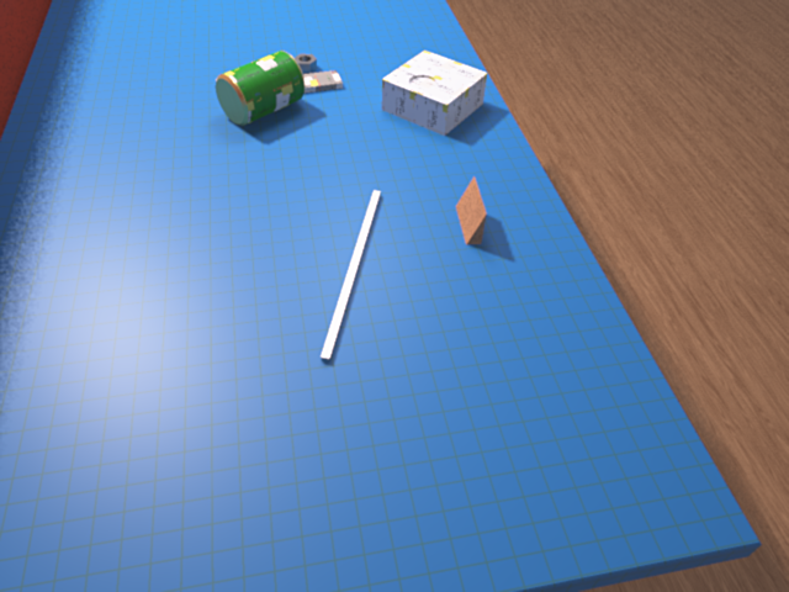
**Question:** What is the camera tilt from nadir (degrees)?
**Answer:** 43

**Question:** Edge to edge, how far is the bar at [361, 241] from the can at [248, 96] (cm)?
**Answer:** 22

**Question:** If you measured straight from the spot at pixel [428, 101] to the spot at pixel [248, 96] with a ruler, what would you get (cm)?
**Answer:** 25

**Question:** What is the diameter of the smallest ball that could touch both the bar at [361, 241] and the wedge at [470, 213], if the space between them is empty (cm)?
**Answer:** 10

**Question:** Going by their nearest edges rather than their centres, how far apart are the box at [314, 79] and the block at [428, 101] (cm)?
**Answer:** 8

